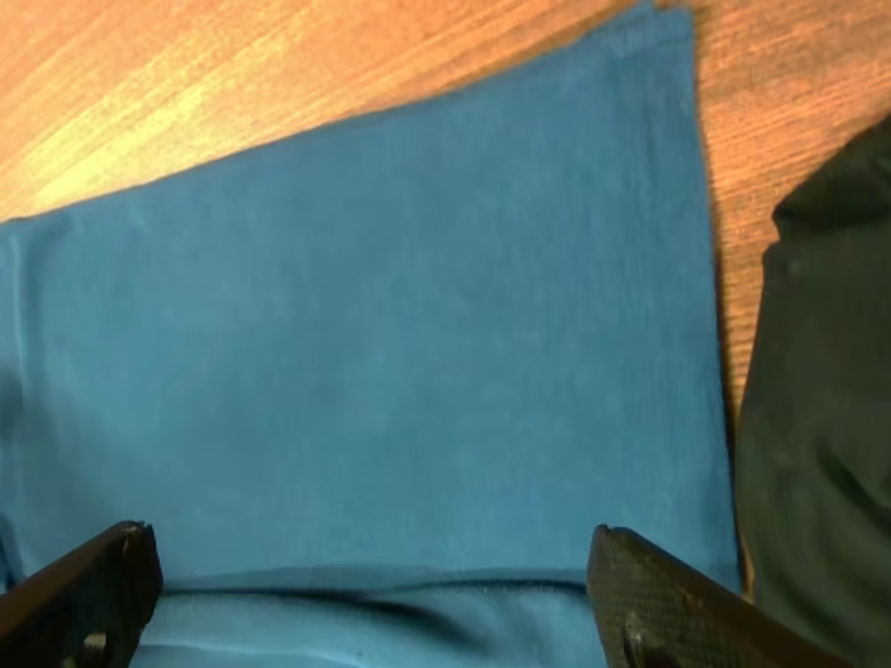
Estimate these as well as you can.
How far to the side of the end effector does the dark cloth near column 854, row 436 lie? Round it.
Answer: About 6 inches to the right, I think.
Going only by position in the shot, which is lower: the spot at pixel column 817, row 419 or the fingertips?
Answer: The fingertips are lower in the shot.
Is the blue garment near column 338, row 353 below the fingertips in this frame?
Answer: No.
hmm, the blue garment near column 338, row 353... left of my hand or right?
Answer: Left!
